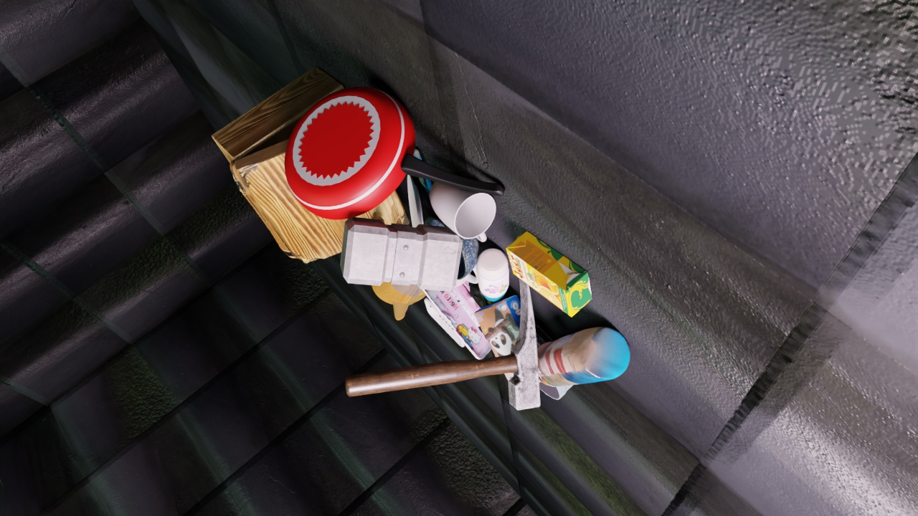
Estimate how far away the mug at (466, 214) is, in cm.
96.4
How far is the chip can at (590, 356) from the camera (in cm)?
98.1
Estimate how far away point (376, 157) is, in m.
0.900
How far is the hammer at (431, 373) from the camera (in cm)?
99.4
